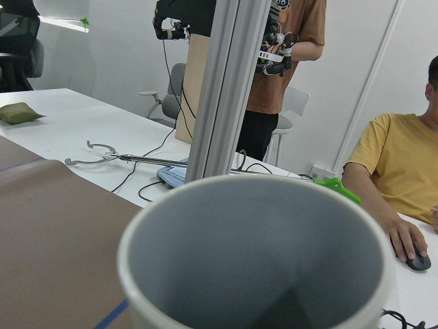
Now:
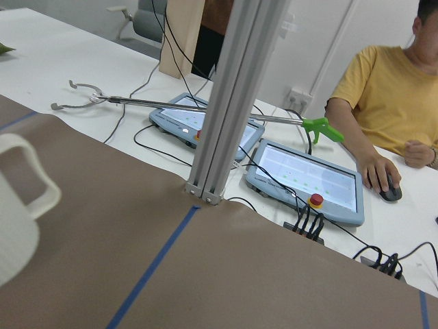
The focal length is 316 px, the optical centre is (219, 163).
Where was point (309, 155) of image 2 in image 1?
hidden
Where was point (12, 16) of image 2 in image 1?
[51, 93]
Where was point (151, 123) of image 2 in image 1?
[158, 180]
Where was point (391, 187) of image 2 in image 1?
[418, 255]
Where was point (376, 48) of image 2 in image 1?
[389, 115]
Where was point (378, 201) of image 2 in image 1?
[405, 270]
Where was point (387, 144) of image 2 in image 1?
[412, 211]
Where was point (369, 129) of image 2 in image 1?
[390, 196]
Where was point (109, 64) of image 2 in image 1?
[129, 130]
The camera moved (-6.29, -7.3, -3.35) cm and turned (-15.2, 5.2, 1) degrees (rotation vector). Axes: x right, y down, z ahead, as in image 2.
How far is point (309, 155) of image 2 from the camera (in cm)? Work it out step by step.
Same point in image 1: hidden, so can't triangulate
Depth ≈ 91.4 cm
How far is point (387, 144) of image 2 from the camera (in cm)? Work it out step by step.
Same point in image 1: (412, 211)
Lens distortion: small
Corrected for the turn = (412, 211) rotated by (15.2, -5.2, -1) degrees = (374, 123)
Shift in y = 123 - 144 = -21 px
Pixels from centre = 123 - 163 = -40 px
Depth = (focal length · move down - pixels from centre · move ahead) / shift = (316 · (-7.3) - (-40) · (-3.35)) / (-21) = (-2306.8 - 134) / (-21) = -2440.8 / (-21) = 116.2 cm
